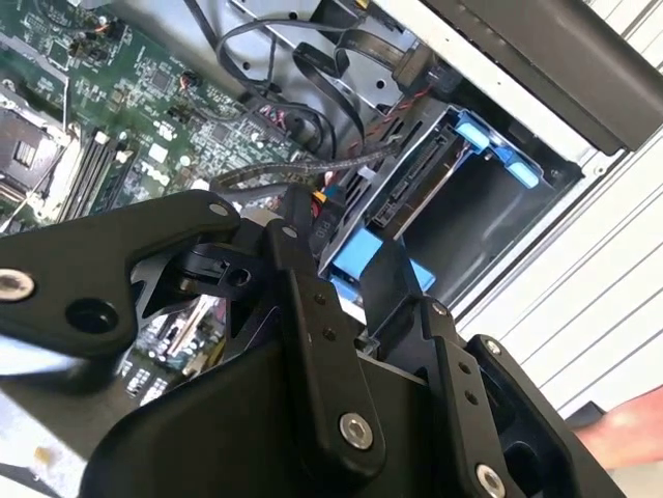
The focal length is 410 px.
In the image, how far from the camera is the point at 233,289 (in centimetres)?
11.3

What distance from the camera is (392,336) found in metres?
0.126

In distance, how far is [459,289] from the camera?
0.224 m

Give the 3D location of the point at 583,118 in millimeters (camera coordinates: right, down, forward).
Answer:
(107, -54, 171)

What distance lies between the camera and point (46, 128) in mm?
338

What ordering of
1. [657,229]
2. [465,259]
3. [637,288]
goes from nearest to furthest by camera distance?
[465,259]
[657,229]
[637,288]

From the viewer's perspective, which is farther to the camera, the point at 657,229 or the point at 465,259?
the point at 657,229

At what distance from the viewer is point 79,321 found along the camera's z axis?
0.066 m

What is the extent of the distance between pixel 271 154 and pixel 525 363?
0.332m

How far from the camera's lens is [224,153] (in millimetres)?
341

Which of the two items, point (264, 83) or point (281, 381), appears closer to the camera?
point (281, 381)

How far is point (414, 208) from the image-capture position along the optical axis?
21.2cm

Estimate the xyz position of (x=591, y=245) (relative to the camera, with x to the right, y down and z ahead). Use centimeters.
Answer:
(23.5, -0.2, 36.7)

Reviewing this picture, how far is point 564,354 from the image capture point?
41.8 centimetres

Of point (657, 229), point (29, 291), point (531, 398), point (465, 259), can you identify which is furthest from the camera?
point (657, 229)

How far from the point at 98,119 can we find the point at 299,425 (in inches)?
13.99

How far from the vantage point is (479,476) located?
7.0 cm

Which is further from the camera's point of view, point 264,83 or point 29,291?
point 264,83

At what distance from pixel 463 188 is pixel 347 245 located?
0.123 meters

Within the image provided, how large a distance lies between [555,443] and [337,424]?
57mm

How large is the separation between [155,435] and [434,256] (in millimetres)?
238

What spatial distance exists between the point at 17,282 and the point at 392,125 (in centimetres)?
22.0

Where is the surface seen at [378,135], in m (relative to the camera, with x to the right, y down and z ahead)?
(0.030, -0.070, 0.257)
